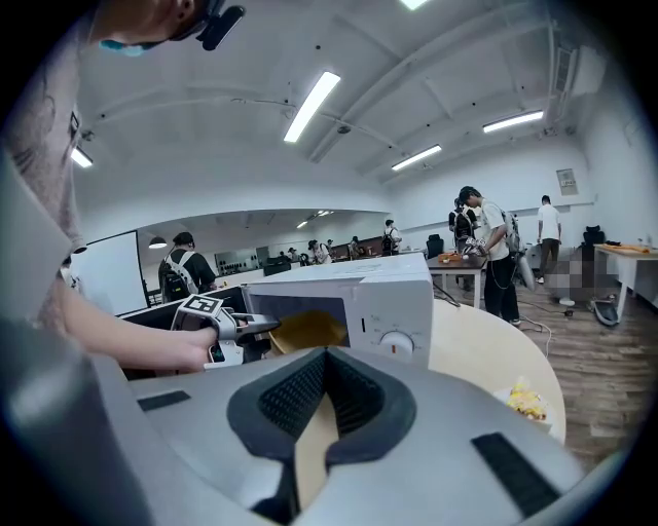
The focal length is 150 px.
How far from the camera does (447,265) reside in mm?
1279

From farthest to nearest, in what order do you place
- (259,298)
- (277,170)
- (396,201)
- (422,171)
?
1. (396,201)
2. (422,171)
3. (277,170)
4. (259,298)

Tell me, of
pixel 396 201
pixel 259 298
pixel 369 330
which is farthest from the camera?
pixel 396 201

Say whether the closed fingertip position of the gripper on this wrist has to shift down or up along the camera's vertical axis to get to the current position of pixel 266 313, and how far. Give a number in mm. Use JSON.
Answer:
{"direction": "down", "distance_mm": 77}

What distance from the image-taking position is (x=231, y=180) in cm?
237.0

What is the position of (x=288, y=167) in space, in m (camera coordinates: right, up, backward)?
(-0.889, 2.196, -2.943)

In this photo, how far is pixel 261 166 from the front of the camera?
2634 mm

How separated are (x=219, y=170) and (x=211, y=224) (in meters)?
1.566

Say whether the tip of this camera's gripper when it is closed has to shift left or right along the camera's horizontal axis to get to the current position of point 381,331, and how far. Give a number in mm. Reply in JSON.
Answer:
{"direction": "right", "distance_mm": 68}

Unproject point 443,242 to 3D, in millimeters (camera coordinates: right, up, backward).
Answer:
(3131, 731, -3676)

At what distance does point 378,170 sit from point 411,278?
4965 mm

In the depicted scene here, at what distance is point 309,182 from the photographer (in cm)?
325.0

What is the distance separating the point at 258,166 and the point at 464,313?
3622 millimetres

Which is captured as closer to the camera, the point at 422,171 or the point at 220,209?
the point at 220,209

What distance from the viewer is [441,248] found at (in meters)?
3.608

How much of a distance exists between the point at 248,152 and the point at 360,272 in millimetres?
3602

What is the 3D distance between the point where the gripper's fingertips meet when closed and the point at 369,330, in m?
0.094

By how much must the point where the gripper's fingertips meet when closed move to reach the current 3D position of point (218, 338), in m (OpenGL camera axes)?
(-0.159, -0.050, -0.085)

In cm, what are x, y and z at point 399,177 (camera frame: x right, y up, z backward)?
(217.7, 288.5, -418.7)

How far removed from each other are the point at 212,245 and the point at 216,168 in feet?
6.277

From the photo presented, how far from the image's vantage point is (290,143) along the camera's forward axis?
265.8 cm

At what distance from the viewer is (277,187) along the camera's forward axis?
9.402 ft

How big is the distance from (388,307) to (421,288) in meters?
0.041

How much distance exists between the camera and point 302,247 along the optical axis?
4.744 m

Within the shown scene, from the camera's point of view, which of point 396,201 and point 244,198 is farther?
point 396,201

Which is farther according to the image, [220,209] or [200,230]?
[200,230]

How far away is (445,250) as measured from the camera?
3669 mm
